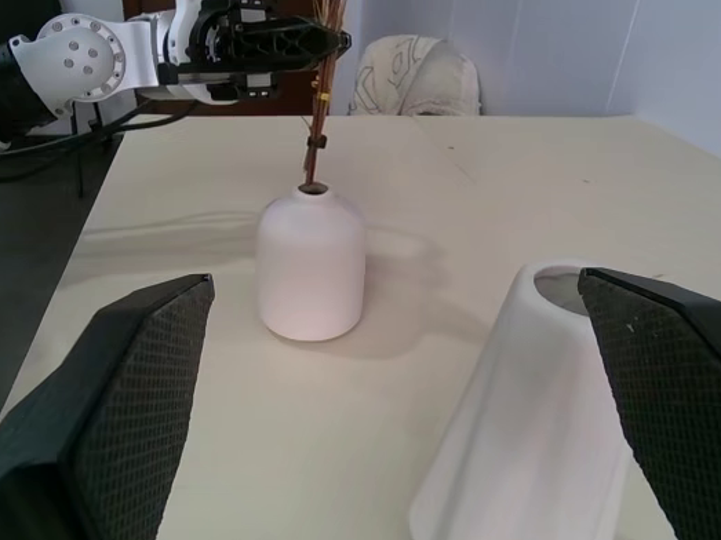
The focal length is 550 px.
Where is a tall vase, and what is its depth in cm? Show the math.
Location: (312, 230)
Opposite edges: (310, 185), (310, 340)
Apparent size = 340 - 185 = 155 px
Actual size ~ 10.2 cm
Distance = focal length * actual size / apparent size = 550 * 10.2 / 155 = 36.2 cm
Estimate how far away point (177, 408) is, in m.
0.082
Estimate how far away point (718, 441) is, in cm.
6.6
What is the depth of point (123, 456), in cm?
6.5
